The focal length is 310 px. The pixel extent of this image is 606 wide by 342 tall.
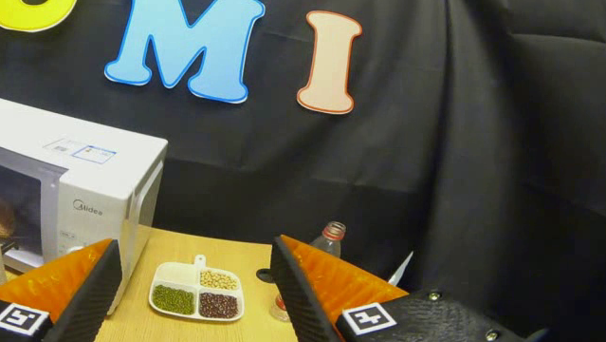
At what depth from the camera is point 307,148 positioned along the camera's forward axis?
755 mm

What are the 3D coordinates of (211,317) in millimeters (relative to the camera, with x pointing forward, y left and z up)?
(393, 111, -252)

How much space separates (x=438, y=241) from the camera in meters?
0.695

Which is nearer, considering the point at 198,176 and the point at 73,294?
the point at 73,294

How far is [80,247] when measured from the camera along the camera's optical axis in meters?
0.256

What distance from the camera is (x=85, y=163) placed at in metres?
0.276

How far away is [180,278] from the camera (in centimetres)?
45.1

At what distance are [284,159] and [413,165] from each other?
36.4cm

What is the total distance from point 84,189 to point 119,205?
1.53 inches

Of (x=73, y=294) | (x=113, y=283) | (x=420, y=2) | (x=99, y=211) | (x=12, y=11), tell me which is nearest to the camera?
(x=73, y=294)

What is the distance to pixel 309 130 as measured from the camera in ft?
2.432

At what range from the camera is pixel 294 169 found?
0.758 metres

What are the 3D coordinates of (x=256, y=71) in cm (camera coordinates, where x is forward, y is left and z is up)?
(66.6, 10.1, 26.0)

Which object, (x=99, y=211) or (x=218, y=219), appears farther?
(x=218, y=219)

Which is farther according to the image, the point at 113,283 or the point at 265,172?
the point at 265,172

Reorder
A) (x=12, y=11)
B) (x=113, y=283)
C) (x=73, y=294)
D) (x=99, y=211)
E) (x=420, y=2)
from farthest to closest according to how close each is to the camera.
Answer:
(x=420, y=2) → (x=12, y=11) → (x=99, y=211) → (x=113, y=283) → (x=73, y=294)

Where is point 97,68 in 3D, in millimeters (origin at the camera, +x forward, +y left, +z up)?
(530, 454, 255)

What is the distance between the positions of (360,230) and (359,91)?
1.373ft

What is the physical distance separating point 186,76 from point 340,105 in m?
0.388

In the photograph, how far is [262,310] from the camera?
0.461m

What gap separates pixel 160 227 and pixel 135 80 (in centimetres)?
41.6

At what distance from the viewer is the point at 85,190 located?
23.7cm

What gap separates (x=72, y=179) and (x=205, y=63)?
0.481 meters
